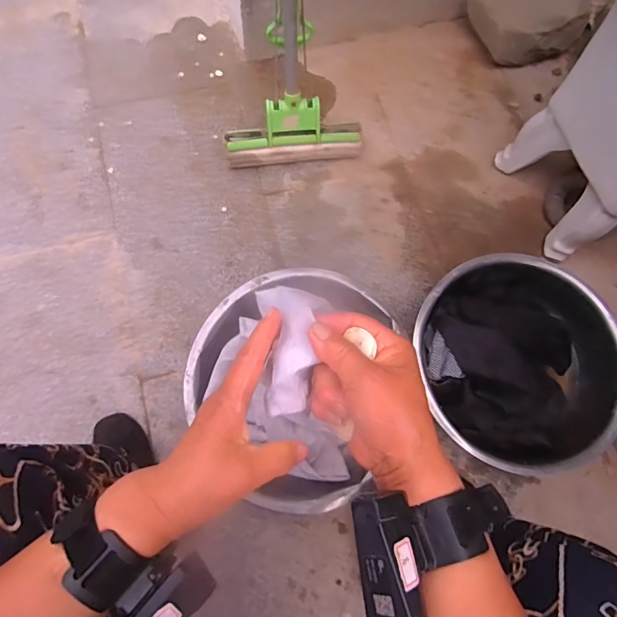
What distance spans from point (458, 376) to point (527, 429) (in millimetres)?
146

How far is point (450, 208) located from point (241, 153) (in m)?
0.434

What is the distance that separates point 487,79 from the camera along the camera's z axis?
37.13 inches

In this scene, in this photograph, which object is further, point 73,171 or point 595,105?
point 73,171

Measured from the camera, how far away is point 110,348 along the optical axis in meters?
0.757

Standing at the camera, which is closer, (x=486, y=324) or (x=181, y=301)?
(x=486, y=324)

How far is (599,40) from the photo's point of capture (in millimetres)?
604

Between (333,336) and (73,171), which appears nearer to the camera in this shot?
(333,336)

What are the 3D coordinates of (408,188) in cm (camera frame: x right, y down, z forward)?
(20.8, -25.0, 87.8)

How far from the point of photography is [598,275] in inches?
33.35

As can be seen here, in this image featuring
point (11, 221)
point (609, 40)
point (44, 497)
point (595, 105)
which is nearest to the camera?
point (44, 497)

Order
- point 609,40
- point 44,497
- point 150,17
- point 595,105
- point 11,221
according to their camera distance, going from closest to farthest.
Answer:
point 44,497 → point 609,40 → point 595,105 → point 11,221 → point 150,17

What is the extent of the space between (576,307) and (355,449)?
0.672 m

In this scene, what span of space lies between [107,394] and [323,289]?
0.418 m

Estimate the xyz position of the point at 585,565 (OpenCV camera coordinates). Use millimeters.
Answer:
(192, 178, 298)

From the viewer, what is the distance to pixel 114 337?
0.762 meters

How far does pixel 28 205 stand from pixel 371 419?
33.64 inches

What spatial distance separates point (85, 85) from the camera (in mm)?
913

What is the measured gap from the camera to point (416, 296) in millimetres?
810

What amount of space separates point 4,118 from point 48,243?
0.322 metres

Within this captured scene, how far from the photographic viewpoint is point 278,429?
24.28 inches

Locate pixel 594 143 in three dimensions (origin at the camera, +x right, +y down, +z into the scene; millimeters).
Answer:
(450, -259, 667)

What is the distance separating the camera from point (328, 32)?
0.925 m
